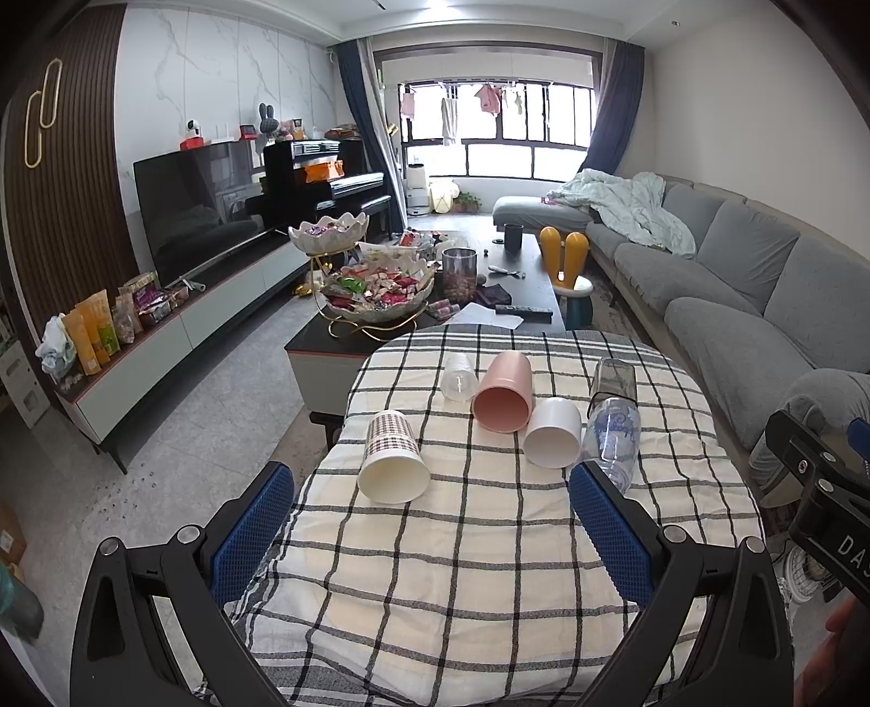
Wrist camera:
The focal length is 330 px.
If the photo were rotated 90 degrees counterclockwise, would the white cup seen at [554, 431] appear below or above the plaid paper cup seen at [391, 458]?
Above.
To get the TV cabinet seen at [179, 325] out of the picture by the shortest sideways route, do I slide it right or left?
Left.
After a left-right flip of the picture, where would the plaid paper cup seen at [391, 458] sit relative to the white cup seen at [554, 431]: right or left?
Right.
